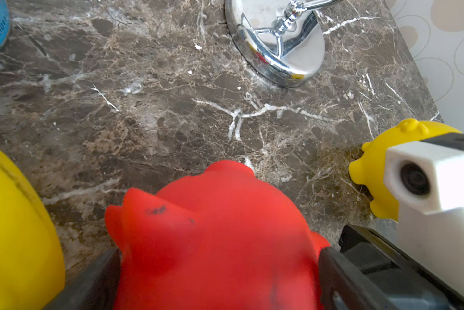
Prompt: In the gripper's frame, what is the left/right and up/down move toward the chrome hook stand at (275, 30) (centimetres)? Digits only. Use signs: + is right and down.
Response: [6.7, -7.6]

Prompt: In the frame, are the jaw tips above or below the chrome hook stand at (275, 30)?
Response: below

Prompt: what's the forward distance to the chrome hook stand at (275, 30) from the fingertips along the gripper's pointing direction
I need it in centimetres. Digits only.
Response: 21.5

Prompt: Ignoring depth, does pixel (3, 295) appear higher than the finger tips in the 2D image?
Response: no

